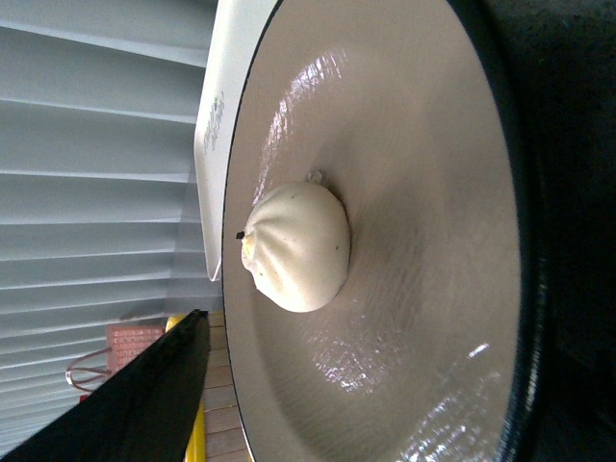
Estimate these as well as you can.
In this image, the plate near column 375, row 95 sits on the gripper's right.
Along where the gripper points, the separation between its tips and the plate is 67mm.
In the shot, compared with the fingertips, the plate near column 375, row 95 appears higher.
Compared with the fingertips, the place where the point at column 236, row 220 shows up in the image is higher.
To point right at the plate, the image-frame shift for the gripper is up.
